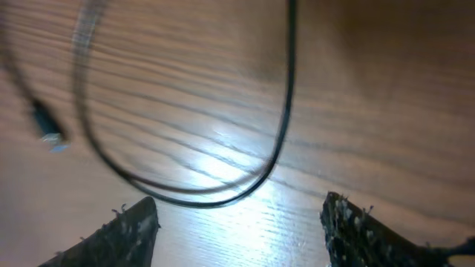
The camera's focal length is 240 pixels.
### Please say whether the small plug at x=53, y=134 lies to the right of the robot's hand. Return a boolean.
False

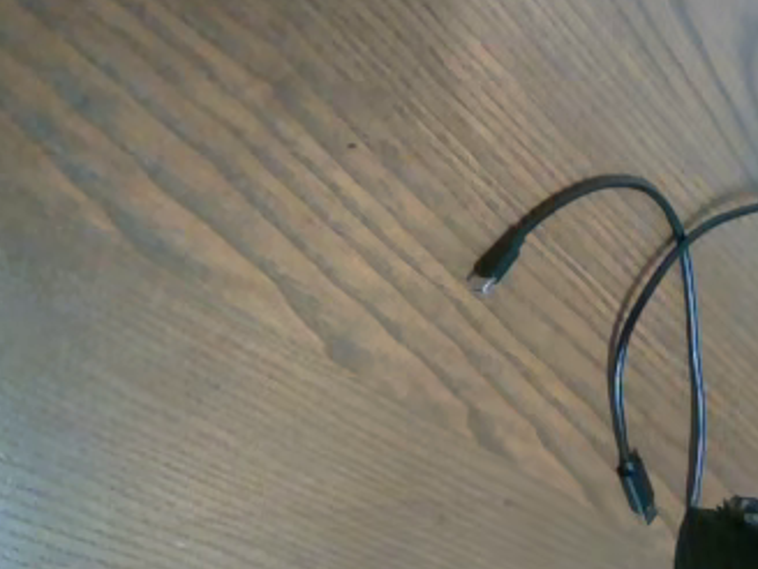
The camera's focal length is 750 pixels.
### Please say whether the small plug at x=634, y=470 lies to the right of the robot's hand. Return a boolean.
True

